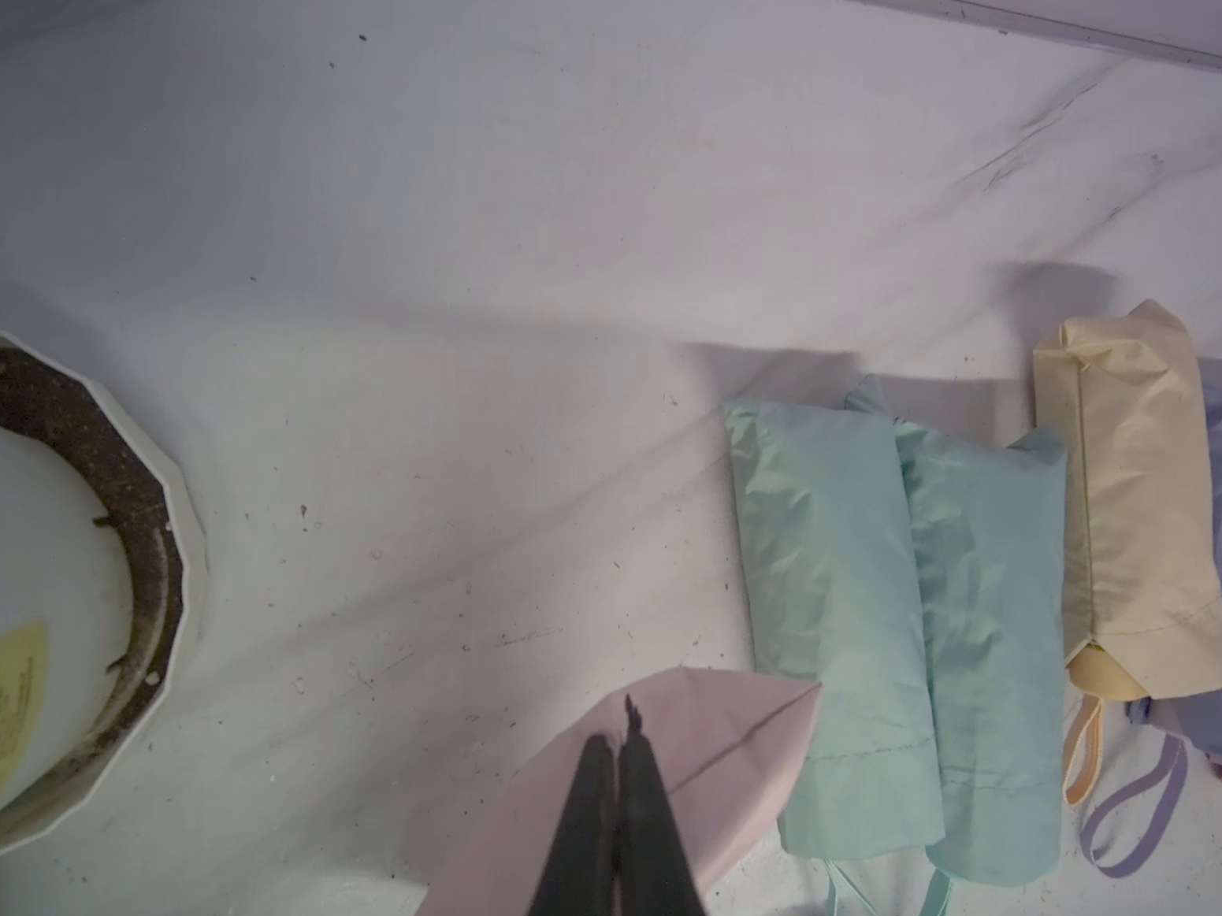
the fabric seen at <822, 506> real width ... 6.5cm
